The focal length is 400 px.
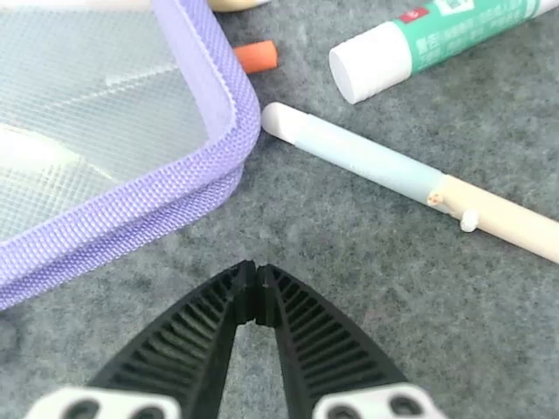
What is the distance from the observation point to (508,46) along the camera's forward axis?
15.4 cm

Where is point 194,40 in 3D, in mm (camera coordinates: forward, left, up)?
(147, 30, 61)

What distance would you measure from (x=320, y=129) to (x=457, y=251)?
68mm

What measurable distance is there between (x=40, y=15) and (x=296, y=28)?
10.9 cm

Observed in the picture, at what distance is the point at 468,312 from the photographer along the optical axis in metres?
0.14

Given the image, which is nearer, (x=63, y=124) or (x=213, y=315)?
(x=213, y=315)

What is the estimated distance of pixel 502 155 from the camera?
15.0cm

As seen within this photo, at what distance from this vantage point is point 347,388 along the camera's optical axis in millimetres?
82

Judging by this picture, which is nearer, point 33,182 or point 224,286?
point 224,286

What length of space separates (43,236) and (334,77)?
0.12 metres

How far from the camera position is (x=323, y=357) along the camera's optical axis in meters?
0.09

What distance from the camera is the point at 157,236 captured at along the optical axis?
14.7cm

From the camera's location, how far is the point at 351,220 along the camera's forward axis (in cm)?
15.2

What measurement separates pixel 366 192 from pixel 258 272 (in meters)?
0.05

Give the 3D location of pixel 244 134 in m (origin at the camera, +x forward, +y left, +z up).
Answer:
(0.140, 0.011, 0.025)

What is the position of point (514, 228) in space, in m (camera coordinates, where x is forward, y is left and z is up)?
(0.135, -0.081, -0.008)

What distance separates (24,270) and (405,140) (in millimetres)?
144

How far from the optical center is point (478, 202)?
13.7cm

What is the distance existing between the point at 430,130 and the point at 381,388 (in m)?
0.11

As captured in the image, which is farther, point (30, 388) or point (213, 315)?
point (30, 388)

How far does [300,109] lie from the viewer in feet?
0.52
